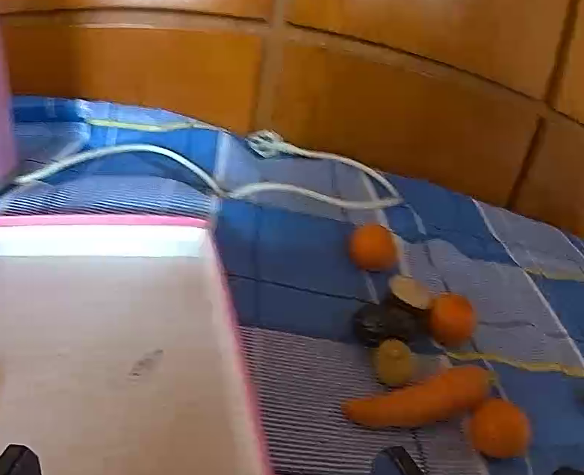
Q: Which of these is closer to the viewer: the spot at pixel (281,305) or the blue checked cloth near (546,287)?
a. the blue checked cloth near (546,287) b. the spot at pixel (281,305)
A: b
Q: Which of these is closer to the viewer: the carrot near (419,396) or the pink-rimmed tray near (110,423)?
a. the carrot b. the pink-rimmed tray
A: b
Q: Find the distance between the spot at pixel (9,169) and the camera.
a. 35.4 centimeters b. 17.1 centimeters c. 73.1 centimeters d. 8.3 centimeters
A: a
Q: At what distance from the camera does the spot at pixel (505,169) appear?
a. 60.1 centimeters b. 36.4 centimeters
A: a
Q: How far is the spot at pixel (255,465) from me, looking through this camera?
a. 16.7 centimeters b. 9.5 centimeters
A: a
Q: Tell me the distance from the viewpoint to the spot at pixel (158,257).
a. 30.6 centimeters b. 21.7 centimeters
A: a
